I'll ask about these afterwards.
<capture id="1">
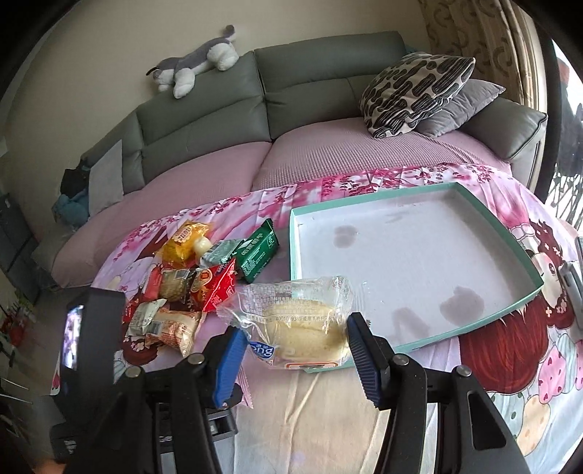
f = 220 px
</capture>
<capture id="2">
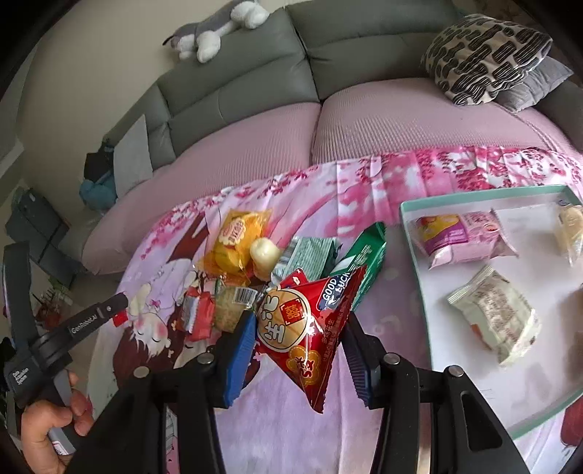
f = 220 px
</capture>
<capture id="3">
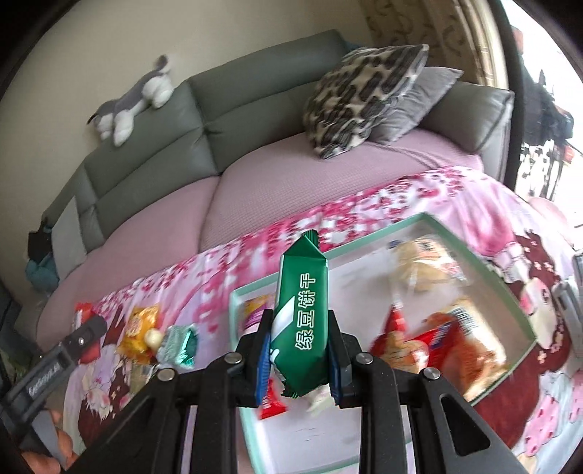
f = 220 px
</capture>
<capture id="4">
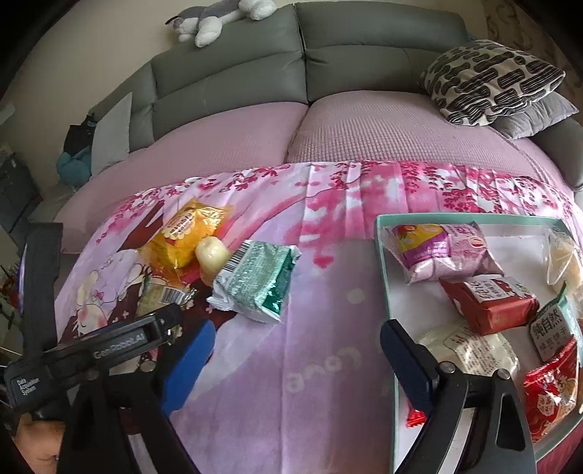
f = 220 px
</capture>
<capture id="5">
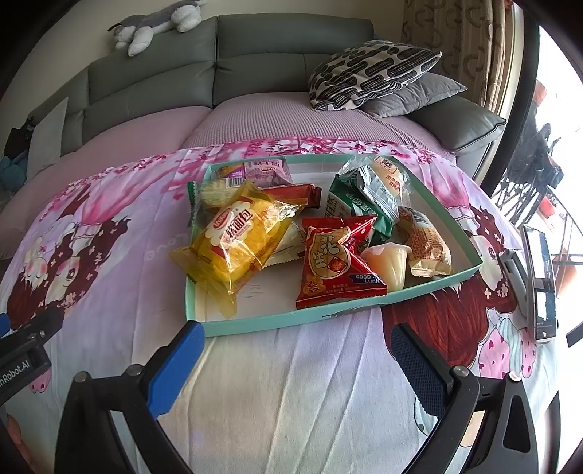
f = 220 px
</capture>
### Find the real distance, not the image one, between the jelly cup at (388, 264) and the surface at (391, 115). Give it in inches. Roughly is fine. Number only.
23

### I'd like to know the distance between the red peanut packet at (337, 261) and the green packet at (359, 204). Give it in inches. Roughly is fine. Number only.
3

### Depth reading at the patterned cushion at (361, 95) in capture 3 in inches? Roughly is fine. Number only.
16

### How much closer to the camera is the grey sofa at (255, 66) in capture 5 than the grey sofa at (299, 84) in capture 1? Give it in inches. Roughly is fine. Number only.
5

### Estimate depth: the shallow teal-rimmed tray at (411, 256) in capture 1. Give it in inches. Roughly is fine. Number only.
10

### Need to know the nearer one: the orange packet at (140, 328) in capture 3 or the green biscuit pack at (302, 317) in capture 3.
green biscuit pack

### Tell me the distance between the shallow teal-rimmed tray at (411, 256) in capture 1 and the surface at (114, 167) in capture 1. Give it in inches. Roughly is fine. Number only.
61

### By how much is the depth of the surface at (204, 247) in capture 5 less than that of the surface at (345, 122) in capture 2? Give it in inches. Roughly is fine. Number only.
11

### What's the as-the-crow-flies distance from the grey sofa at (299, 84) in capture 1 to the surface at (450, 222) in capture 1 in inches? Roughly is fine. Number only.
38

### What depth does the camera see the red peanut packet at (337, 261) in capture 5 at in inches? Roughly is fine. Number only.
6

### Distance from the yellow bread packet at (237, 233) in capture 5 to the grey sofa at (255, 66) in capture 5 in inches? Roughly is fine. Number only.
38

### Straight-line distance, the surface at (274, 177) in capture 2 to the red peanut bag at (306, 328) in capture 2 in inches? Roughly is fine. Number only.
13

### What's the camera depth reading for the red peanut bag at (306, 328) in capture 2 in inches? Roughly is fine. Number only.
4

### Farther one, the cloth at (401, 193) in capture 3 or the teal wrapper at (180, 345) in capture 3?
cloth

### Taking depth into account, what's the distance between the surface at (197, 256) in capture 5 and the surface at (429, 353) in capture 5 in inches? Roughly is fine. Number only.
6

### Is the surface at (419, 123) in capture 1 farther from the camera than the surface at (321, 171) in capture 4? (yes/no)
Yes.

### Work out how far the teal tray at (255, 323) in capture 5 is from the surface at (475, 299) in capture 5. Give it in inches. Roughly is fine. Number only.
9

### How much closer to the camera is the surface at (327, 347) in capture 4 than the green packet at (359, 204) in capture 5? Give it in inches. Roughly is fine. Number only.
2

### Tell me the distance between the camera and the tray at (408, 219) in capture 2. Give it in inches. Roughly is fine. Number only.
8

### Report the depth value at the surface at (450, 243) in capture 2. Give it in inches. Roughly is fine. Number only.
6

